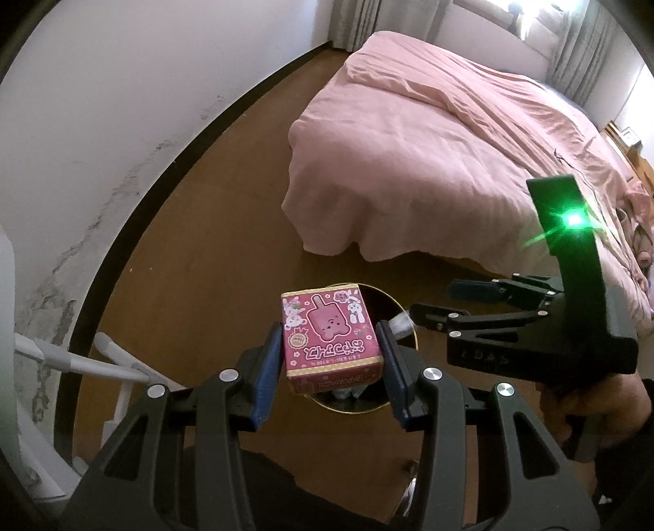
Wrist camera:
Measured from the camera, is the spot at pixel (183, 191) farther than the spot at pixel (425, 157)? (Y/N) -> Y
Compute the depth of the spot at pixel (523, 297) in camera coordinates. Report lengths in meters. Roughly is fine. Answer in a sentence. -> The spot at pixel (523, 297) sits about 0.16 meters away.
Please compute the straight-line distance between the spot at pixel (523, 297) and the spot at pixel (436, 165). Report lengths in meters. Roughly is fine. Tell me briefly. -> Just about 0.31 meters.
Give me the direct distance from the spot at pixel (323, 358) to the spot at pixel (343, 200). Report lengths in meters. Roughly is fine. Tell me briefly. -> Just about 0.35 meters.
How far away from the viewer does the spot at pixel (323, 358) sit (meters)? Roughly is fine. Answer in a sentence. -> Its depth is about 0.11 meters.
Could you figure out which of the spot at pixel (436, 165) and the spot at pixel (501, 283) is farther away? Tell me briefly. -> Probably the spot at pixel (436, 165).
